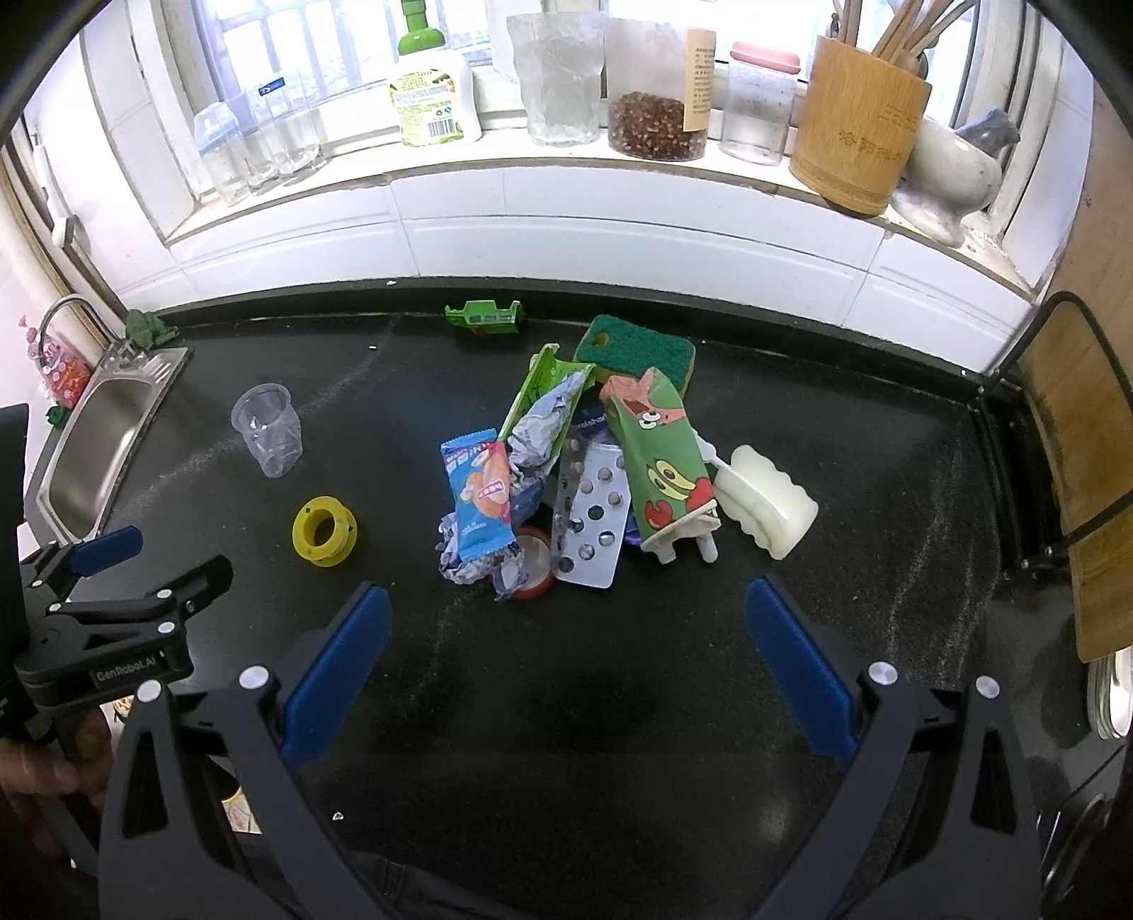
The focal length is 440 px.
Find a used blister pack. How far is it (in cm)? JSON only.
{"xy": [592, 521], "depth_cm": 30.7}
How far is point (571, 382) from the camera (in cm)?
32.5
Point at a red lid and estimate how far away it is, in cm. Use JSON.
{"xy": [532, 567], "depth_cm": 29.8}
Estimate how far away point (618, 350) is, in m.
0.367
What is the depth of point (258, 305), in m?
0.465
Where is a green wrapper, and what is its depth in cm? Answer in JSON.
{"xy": [542, 383], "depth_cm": 34.7}
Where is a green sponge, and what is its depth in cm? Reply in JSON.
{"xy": [634, 347], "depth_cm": 36.8}
